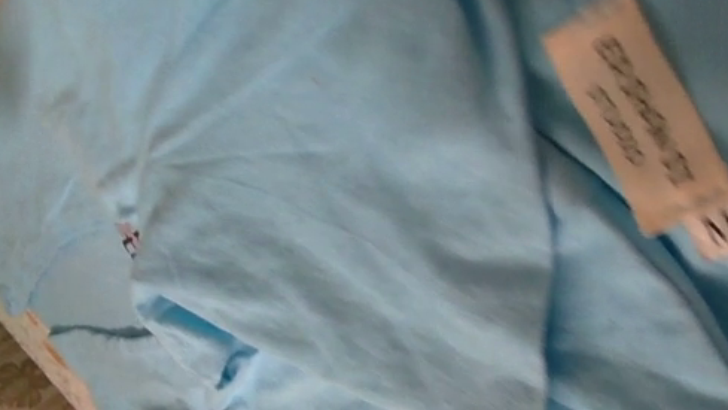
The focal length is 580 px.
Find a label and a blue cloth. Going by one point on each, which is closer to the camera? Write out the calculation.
Label: at (646, 125), depth ≈ 10.2 cm
Blue cloth: at (295, 82), depth ≈ 13.5 cm
Depths: 10.2 < 13.5
Closer: label
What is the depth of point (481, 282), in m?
0.131
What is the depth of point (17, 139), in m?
0.294
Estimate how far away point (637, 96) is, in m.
0.100
